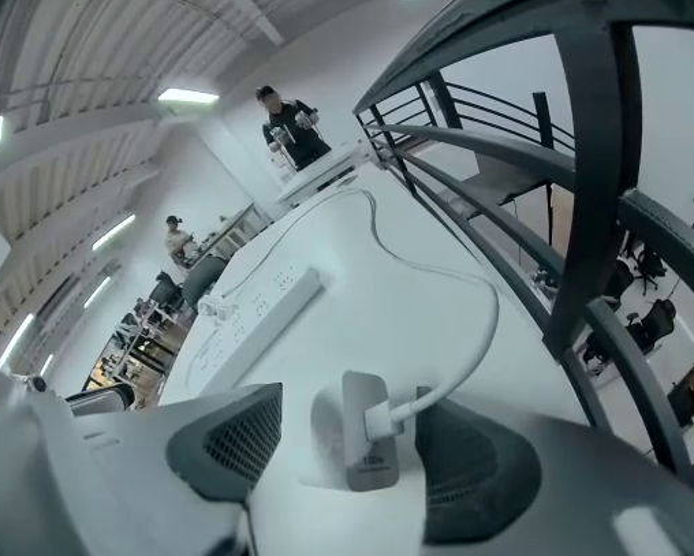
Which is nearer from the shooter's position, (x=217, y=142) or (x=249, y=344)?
(x=249, y=344)

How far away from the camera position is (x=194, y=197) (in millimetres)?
3532

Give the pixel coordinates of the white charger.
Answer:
(365,447)

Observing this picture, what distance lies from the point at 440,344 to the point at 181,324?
5686 mm

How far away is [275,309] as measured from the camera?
0.763ft

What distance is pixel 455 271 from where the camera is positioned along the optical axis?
0.517 feet

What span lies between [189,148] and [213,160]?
0.571 metres

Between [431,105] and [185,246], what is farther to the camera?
[185,246]

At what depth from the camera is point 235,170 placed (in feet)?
10.845

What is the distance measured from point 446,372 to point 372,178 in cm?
44.7

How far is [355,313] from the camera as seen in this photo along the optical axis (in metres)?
0.188

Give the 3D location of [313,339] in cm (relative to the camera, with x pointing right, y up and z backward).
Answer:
(-3.3, -6.0, -19.4)

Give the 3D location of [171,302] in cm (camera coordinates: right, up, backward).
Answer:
(-355.6, -45.8, -342.6)

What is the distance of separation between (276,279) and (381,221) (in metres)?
0.167

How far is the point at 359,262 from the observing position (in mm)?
241

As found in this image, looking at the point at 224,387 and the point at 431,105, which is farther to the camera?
the point at 431,105

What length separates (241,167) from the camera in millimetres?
3289

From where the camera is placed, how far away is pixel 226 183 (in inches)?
136.85
